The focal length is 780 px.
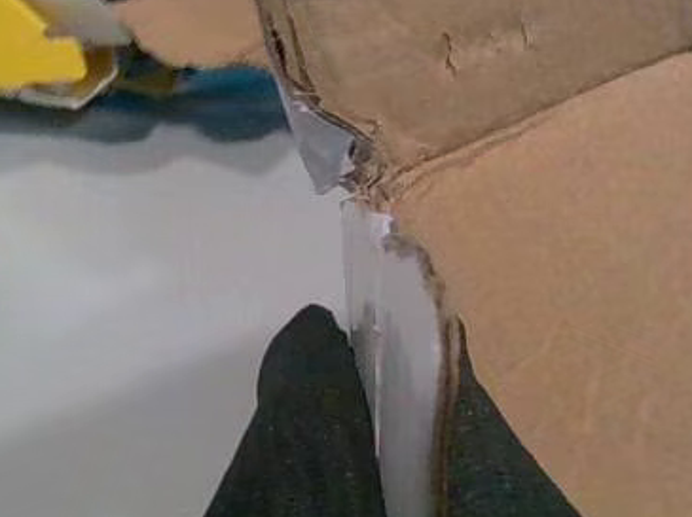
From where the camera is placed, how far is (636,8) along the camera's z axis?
0.150 meters

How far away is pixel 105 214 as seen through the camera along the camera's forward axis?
221mm

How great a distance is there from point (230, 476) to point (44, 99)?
0.686ft

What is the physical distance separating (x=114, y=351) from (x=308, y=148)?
8.7 cm

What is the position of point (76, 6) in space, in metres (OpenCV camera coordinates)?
(-0.082, -0.077, 0.232)

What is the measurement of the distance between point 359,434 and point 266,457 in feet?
0.035

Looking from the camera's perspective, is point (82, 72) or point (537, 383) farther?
point (82, 72)

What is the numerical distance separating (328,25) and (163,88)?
164 millimetres

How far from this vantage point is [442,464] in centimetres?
6.6

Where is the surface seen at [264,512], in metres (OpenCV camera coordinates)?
(-0.007, 0.021, 0.063)

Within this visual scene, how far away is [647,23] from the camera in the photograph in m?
0.154

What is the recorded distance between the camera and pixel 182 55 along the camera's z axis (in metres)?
0.235

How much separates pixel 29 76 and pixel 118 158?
3.7 cm

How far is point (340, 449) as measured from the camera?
0.070 metres

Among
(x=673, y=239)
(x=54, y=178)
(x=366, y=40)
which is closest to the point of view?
(x=366, y=40)

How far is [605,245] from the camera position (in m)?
0.133

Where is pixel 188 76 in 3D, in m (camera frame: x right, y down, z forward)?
(-0.055, -0.062, 0.265)

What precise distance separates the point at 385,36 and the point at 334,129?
1.7 centimetres

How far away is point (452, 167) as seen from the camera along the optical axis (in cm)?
12.5

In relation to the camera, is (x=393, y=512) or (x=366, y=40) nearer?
(x=393, y=512)

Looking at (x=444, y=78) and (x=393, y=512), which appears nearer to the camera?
(x=393, y=512)

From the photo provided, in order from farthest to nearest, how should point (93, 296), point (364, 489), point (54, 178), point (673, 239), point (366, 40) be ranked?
point (54, 178), point (93, 296), point (673, 239), point (366, 40), point (364, 489)

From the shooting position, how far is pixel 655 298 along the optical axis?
132 mm
